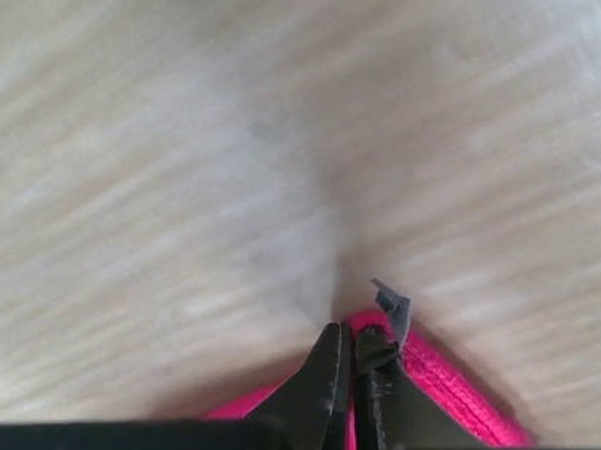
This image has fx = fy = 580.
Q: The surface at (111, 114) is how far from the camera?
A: 12.3 cm
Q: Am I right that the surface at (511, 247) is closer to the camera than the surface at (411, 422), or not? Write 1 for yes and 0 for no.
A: 0
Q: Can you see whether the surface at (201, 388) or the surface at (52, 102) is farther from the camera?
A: the surface at (201, 388)
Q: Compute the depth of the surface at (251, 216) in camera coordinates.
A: 13.3 cm
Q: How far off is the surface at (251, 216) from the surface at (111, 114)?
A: 3.5 cm
